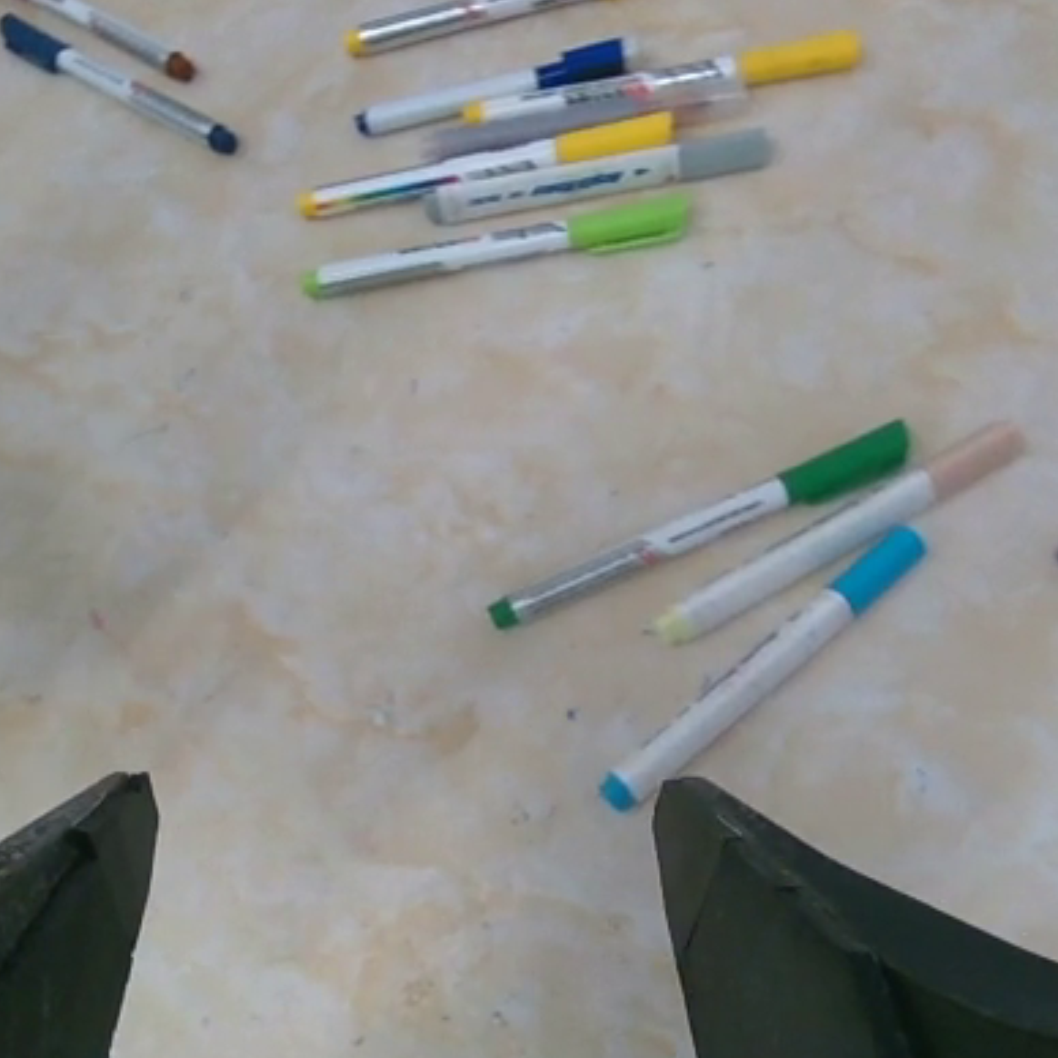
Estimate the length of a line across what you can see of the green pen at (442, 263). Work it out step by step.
Physical size ~ 14.0 cm
Endpoints: (307, 291), (689, 214)
Apparent size = sqrt((689 - 307)**2 + (291 - 214)**2) = 390 px
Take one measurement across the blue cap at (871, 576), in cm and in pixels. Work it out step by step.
Physical size ~ 2.9 cm
Endpoints: (846, 599), (916, 535)
Apparent size = sqrt((916 - 846)**2 + (599 - 535)**2) = 95 px
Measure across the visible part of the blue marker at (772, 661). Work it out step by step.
Physical size ~ 12.3 cm
Endpoints: (608, 803), (918, 536)
Apparent size = sqrt((918 - 608)**2 + (803 - 536)**2) = 409 px
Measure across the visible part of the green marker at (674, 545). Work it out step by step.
Physical size ~ 14.0 cm
Endpoints: (497, 626), (910, 439)
Apparent size = sqrt((910 - 497)**2 + (626 - 439)**2) = 453 px
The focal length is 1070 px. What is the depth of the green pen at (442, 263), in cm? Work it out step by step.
Distance = focal length * physical size / apparent size = 1070 * 14.0 / 390 = 38.4 cm
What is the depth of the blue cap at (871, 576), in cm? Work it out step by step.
Distance = focal length * physical size / apparent size = 1070 * 2.9 / 95 = 32.7 cm
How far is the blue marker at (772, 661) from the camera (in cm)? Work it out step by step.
Distance = focal length * physical size / apparent size = 1070 * 12.3 / 409 = 32.2 cm
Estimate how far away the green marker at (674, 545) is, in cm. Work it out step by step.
Distance = focal length * physical size / apparent size = 1070 * 14.0 / 453 = 33.1 cm
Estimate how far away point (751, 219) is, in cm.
37.2
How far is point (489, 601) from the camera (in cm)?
35.4
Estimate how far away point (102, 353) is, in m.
0.418
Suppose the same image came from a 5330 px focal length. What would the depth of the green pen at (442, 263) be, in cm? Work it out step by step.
Distance = focal length * physical size / apparent size = 5330 * 14.0 / 390 = 191.3 cm
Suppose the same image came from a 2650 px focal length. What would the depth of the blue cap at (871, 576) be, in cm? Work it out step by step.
Distance = focal length * physical size / apparent size = 2650 * 2.9 / 95 = 80.9 cm
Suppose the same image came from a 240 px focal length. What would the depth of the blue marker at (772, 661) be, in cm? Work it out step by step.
Distance = focal length * physical size / apparent size = 240 * 12.3 / 409 = 7.2 cm
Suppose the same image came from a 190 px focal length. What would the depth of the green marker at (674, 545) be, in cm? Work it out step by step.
Distance = focal length * physical size / apparent size = 190 * 14.0 / 453 = 5.9 cm
